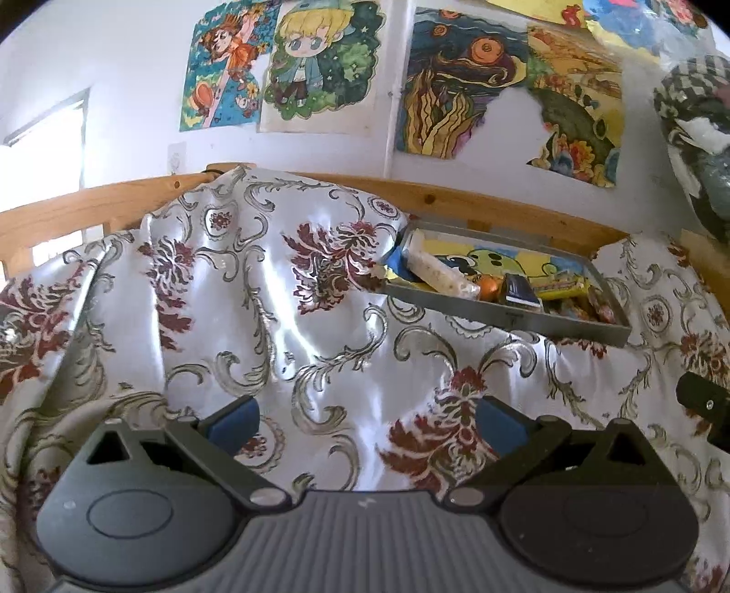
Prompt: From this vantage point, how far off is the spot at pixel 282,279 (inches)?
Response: about 15.3 inches

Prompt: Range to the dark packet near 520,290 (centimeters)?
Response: about 42.1 centimeters

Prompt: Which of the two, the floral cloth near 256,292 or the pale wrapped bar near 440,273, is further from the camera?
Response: the pale wrapped bar

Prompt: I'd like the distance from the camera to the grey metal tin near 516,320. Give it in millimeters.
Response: about 399 millimeters

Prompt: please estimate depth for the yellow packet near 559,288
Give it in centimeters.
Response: about 43.1 centimeters

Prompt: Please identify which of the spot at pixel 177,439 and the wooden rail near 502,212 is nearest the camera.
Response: the spot at pixel 177,439

